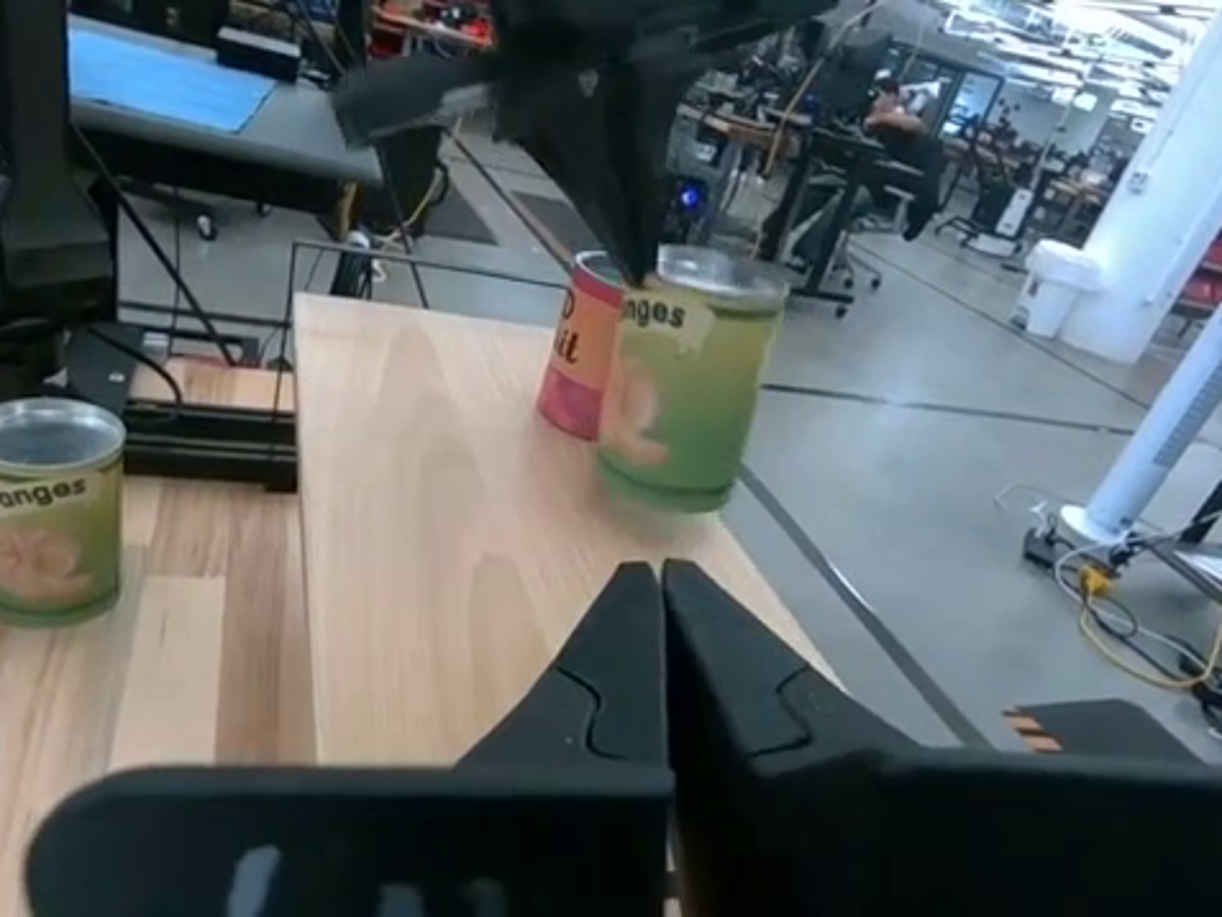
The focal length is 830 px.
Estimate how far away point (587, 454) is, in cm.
42.3
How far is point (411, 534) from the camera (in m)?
0.327
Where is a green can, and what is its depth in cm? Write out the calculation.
Location: (692, 375)
Edge pixels: (652, 487), (717, 253)
Size in pixels = √((717 - 652)² + (487 - 253)²) = 243 px
Real size ≈ 10.5 cm
Depth = focal length × real size / size in pixels = 830 × 10.5 / 243 = 35.9 cm
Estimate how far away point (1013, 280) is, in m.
5.463
